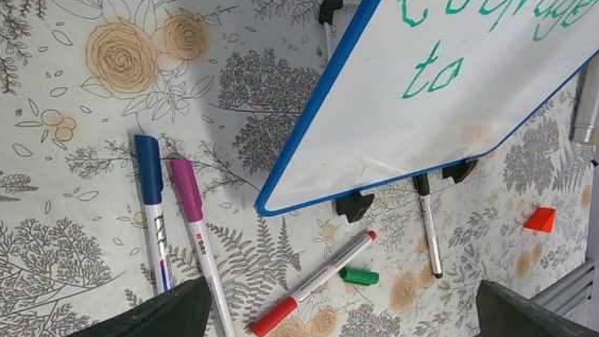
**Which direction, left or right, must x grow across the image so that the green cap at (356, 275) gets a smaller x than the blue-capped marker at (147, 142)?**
left

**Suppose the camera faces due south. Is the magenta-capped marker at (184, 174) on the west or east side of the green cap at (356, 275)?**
east

